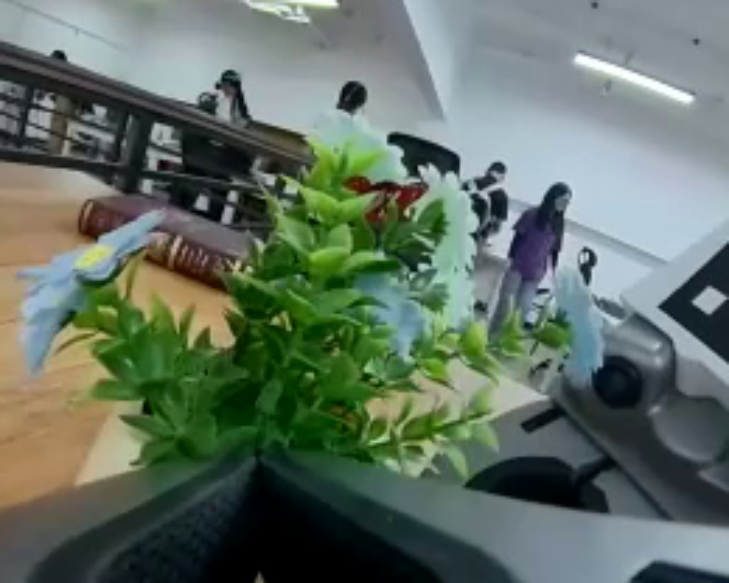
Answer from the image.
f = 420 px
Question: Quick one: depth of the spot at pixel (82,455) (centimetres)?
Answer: 17.1 cm.

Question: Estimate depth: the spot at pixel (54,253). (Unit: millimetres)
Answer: 353 mm.

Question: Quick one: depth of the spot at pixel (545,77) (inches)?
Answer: 176.6 in.

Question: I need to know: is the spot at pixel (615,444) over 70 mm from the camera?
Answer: Yep.

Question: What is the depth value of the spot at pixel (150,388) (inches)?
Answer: 4.1 in.

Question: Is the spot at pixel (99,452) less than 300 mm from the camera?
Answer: Yep.

